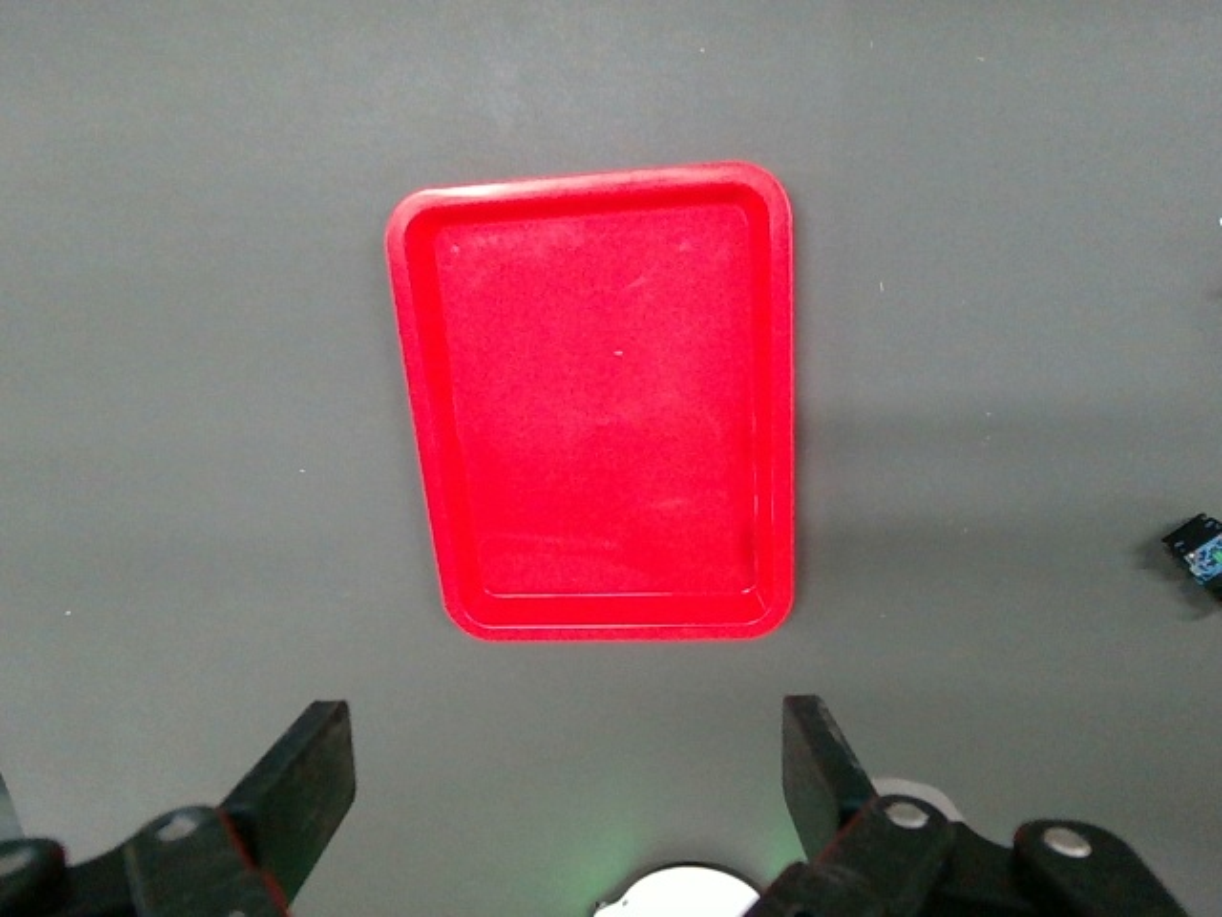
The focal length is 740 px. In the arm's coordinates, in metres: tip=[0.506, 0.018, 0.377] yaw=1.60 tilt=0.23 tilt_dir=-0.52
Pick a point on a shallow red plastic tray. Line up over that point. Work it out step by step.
Shallow red plastic tray: pixel (422, 383)
Where the gripper would land: (667, 404)
Error right in the image ≈ -0.170 m
Error up in the image ≈ 0.019 m
Image right, in the arm's axes = (cos(yaw), sin(yaw)) = (cos(1.60), sin(1.60)) = (-0.029, 1.000)
Image up, in the arm's axes = (-sin(yaw), cos(yaw)) = (-1.000, -0.029)
Move = error right × image right + error up × image up = -0.170 × (-0.029, 1.000) + 0.019 × (-1.000, -0.029) = (-0.014, -0.171) m
Goal = tip + move = (0.506, 0.018) + (-0.014, -0.171) = (0.492, -0.153) m
Distance to move = √((-0.014)² + (-0.171)²) = 0.172 m
Lined up already (within 0.02 m)? 0.172 ≥ 0.02, so no
